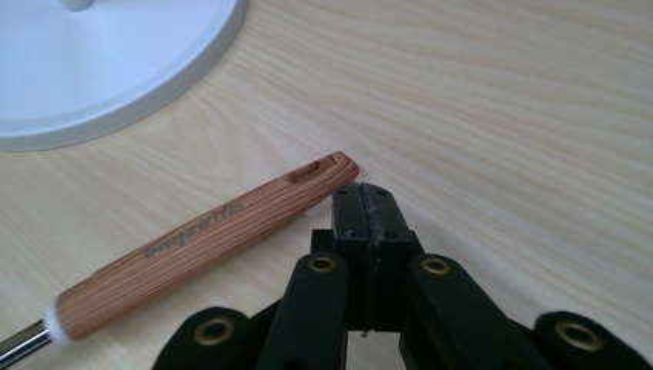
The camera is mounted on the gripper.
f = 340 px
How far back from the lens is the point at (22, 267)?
About 5.7 in.
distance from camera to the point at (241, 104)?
About 7.0 in.
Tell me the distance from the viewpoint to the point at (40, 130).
About 6.5 in.
